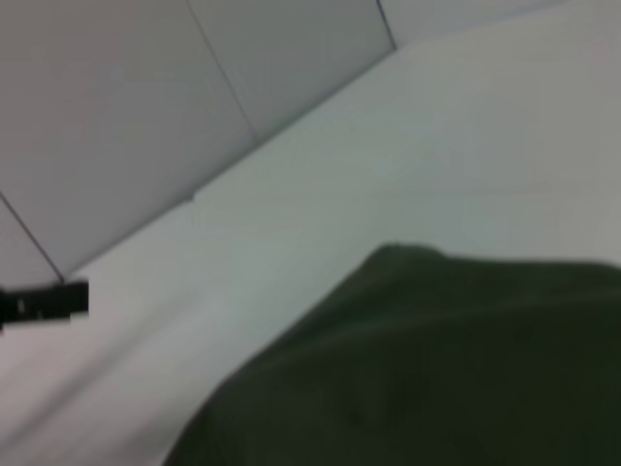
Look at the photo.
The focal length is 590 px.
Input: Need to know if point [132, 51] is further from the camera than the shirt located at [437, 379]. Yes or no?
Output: yes
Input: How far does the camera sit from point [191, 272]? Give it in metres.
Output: Around 0.625 m.
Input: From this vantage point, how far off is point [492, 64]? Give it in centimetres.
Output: Depth: 82.5 cm.
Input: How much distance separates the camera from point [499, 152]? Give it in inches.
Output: That's 21.6 in.
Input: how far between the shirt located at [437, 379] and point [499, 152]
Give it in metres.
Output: ~0.310 m
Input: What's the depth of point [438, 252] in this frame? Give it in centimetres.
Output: 42.8 cm from the camera.
